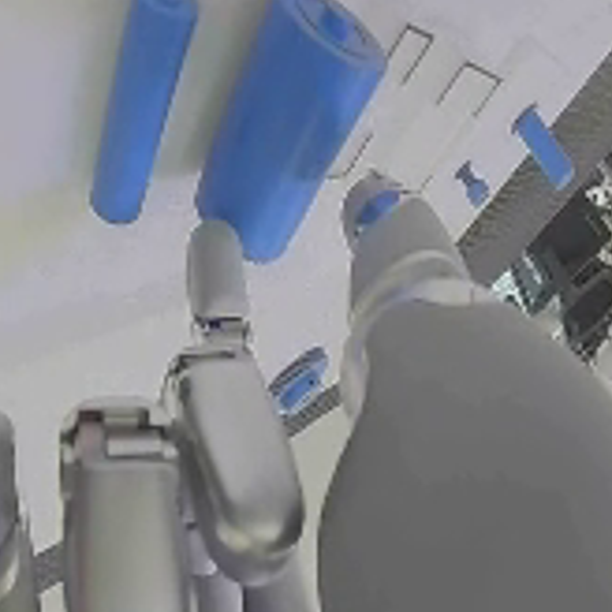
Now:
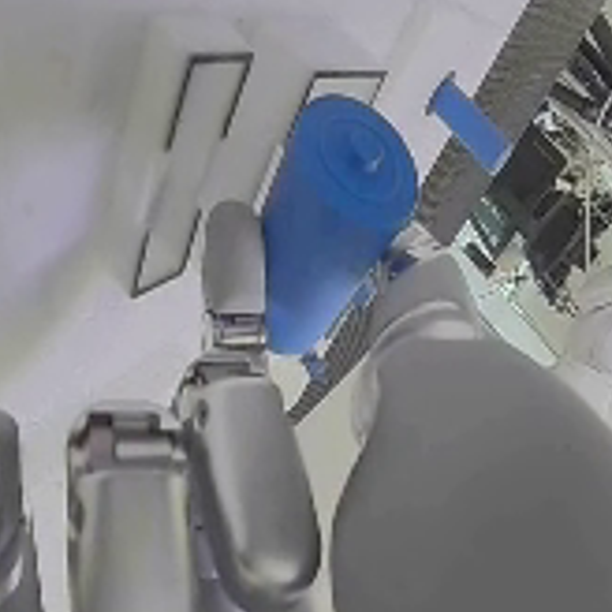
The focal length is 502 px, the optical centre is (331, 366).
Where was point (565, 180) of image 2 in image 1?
[608, 253]
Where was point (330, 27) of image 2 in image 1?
[465, 37]
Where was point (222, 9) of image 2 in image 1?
[412, 1]
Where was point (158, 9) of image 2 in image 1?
out of view
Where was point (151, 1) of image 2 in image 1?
out of view
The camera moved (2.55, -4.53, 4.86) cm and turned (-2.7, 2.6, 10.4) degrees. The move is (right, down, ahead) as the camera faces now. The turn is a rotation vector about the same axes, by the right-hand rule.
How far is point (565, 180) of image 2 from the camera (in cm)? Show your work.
Same point in image 1: (608, 253)
Lens distortion: too large to triangulate
Depth ≈ 147.9 cm
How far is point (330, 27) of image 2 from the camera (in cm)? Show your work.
Same point in image 1: (465, 37)
Lens distortion: too large to triangulate
Depth ≈ 13.1 cm
